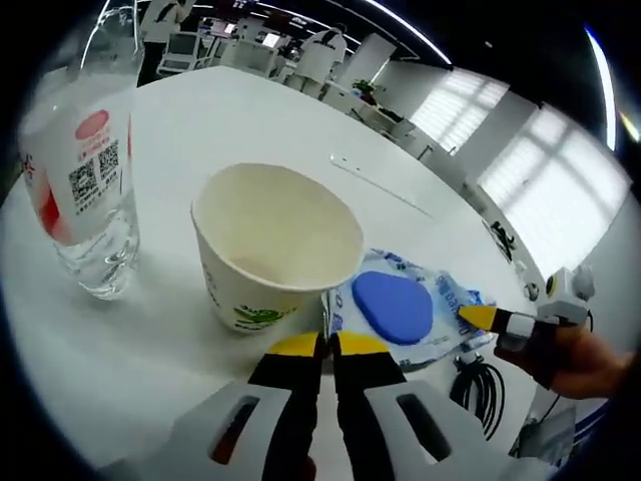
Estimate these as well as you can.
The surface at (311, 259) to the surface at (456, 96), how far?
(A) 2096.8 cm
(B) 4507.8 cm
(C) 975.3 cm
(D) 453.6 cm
D
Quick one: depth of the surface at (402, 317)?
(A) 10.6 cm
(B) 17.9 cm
B
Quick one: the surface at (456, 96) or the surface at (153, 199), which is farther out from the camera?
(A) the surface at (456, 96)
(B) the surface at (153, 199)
A
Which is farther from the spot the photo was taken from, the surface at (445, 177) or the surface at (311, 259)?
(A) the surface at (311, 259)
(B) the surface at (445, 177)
B
